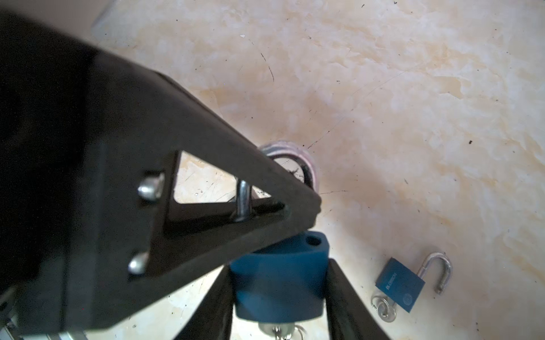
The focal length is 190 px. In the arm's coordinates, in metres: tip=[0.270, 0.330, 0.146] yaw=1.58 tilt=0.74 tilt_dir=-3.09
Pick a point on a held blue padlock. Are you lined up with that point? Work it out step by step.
Held blue padlock: pixel (282, 285)
Spot straight below the gripper: (274, 275)
Gap right in the image ~ 0.004 m
Gap up in the image ~ -0.001 m
Image right, in the arm's axes = (cos(yaw), sin(yaw)) = (cos(1.58), sin(1.58)) = (-0.009, 1.000)
Image up, in the arm's axes = (-sin(yaw), cos(yaw)) = (-1.000, -0.009)
Move = gap right * image right + gap up * image up = 0.004 * (-0.009, 1.000) + (-0.001) * (-1.000, -0.009) = (0.001, 0.004) m
New position = tip + move = (0.270, 0.330) + (0.001, 0.004) = (0.271, 0.334) m
Distance to move = sqrt(0.001**2 + 0.004**2) = 0.004 m
Lined up (within 0.02 m)? 0.004 < 0.02, so yes
